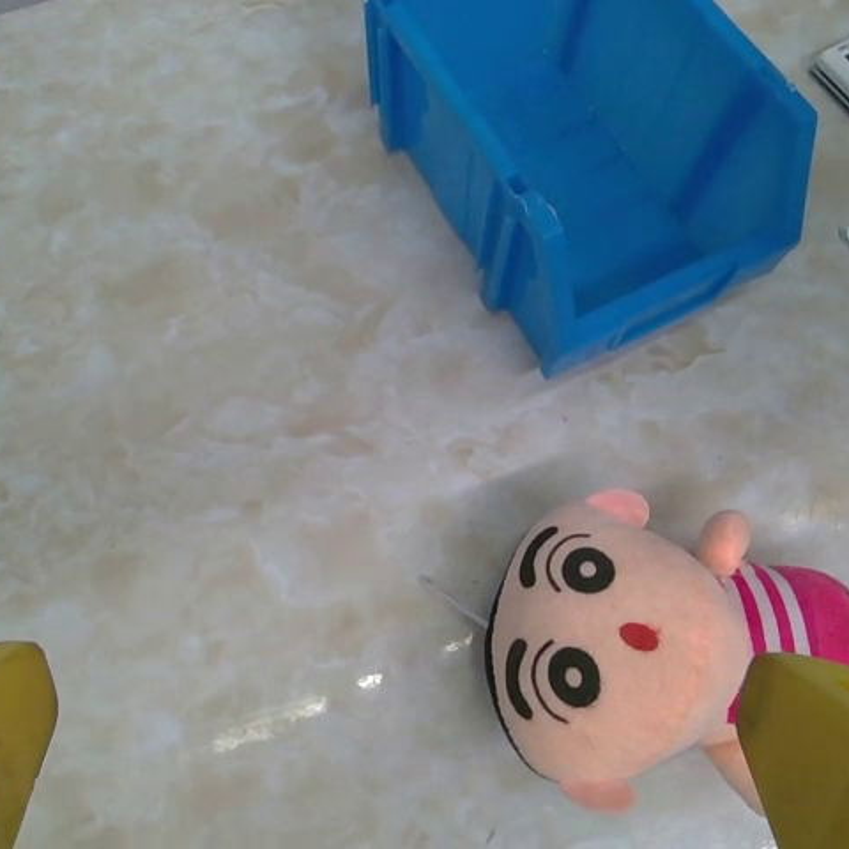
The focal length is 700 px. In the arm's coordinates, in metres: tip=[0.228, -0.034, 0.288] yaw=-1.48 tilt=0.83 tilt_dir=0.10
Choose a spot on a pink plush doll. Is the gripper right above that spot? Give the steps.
Pink plush doll: pixel (632, 653)
Where the gripper would land: (399, 699)
Error right in the image: about 0.091 m
Error up in the image: about 0.016 m
Image right, in the arm's axes = (cos(yaw), sin(yaw)) = (cos(-1.48), sin(-1.48)) = (0.091, -0.996)
Image up, in the arm's axes = (-sin(yaw), cos(yaw)) = (0.996, 0.091)
Move = error right * image right + error up * image up = 0.091 * (0.091, -0.996) + 0.016 * (0.996, 0.091) = (0.024, -0.089) m
Target = tip + move = (0.228, -0.034) + (0.024, -0.089) = (0.252, -0.123) m
Length of the move = sqrt(0.024^2 + (-0.089)^2) = 0.092 m
Lined up (within 0.02 m)? 0.092 >= 0.02, so no
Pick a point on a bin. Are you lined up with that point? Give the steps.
Bin: pixel (543, 294)
Where the gripper would land: (399, 699)
Error right in the image: about 0.071 m
Error up in the image: about 0.183 m
Image right, in the arm's axes = (cos(yaw), sin(yaw)) = (cos(-1.48), sin(-1.48)) = (0.091, -0.996)
Image up, in the arm's axes = (-sin(yaw), cos(yaw)) = (0.996, 0.091)
Move = error right * image right + error up * image up = 0.071 * (0.091, -0.996) + 0.183 * (0.996, 0.091) = (0.189, -0.054) m
Target = tip + move = (0.228, -0.034) + (0.189, -0.054) = (0.417, -0.088) m
Length of the move = sqrt(0.189^2 + (-0.054)^2) = 0.197 m
Lined up (within 0.02 m)? 0.197 >= 0.02, so no
